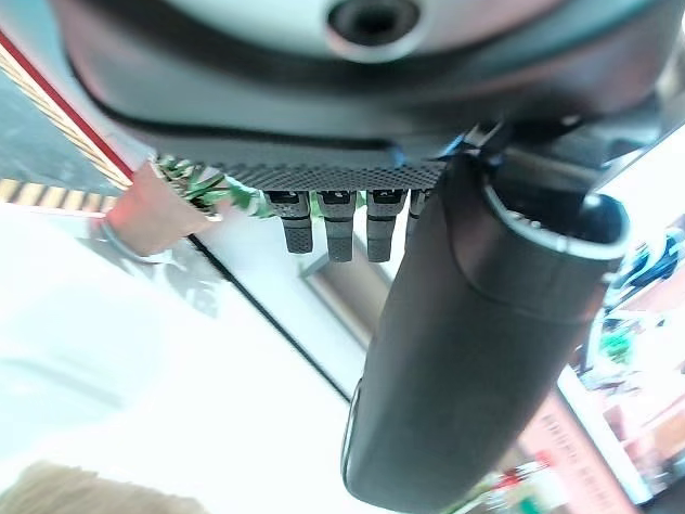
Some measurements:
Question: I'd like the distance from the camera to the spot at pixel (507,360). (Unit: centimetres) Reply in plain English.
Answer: Roughly 5.9 cm.

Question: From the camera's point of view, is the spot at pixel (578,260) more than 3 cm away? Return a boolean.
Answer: True

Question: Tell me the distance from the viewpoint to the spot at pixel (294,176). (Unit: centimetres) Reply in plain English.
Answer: Approximately 8.8 cm.

